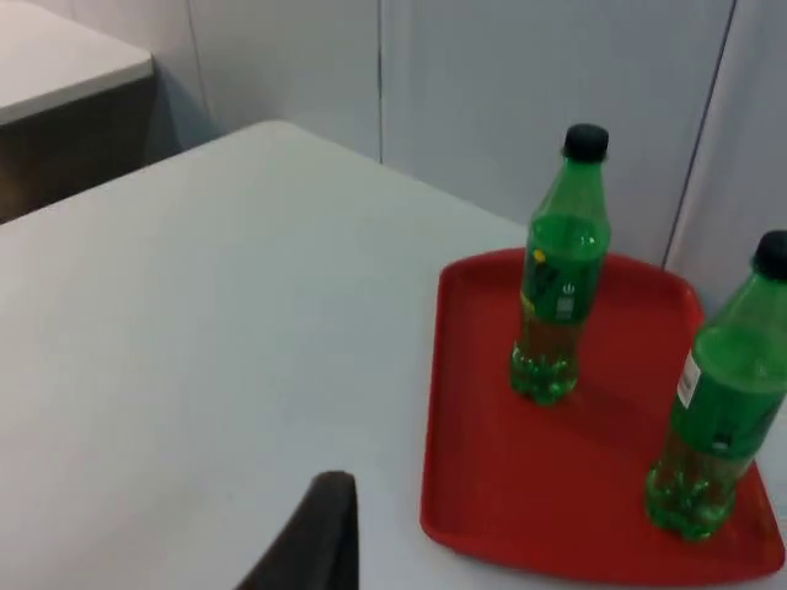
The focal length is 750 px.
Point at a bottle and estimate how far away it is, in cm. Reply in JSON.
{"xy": [569, 226], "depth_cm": 54.7}
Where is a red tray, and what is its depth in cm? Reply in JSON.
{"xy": [534, 488], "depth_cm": 58.1}
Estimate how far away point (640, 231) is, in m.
0.775
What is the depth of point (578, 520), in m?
0.559
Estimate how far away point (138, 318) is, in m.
0.744
